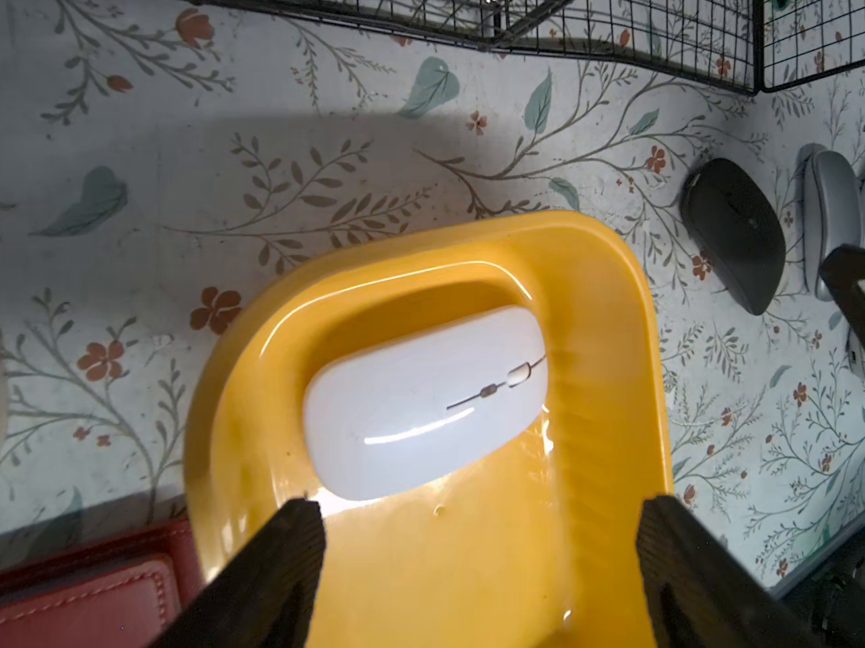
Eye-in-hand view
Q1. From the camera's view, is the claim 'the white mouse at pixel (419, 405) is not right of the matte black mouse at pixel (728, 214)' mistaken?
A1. no

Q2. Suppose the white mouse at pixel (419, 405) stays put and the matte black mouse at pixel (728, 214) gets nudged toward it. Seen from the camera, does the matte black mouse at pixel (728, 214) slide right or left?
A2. left

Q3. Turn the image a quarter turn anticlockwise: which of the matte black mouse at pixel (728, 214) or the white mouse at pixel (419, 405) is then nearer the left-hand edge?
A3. the matte black mouse

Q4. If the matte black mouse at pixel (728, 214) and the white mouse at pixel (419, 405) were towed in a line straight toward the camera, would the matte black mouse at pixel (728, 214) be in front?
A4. no

